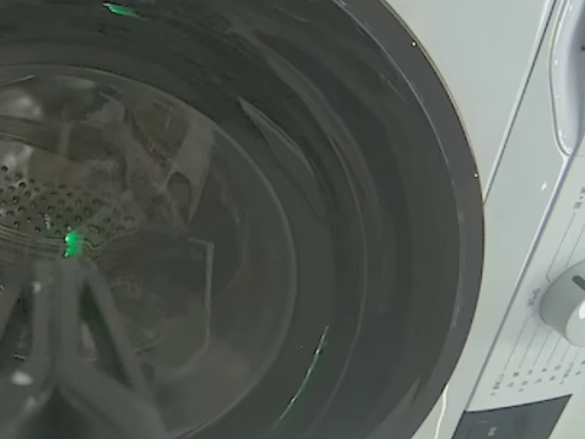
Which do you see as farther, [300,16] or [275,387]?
[275,387]

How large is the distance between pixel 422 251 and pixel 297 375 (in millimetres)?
117

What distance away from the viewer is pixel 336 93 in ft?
1.236

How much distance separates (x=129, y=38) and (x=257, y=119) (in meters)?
0.081

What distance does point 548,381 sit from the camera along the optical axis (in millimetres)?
574

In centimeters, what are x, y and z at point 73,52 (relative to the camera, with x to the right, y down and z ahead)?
(-11.0, -8.7, 35.2)

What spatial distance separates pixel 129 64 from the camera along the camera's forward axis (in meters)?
0.362

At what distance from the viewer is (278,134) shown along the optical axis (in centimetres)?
39.5

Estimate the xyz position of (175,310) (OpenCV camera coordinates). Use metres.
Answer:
(-0.079, 0.064, 0.495)

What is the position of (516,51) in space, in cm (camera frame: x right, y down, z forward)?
(11.0, -8.6, 41.3)

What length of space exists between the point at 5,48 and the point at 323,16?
6.17 inches

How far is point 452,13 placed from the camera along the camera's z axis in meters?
0.390

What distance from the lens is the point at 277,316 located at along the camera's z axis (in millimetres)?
467

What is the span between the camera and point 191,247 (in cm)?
47.2

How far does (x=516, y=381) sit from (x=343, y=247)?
20.6cm

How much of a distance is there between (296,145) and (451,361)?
167mm

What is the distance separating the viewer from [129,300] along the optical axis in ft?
1.615

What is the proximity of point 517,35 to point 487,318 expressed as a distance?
7.51 inches

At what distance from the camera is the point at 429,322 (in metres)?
0.443

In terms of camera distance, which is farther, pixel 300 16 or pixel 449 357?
pixel 449 357
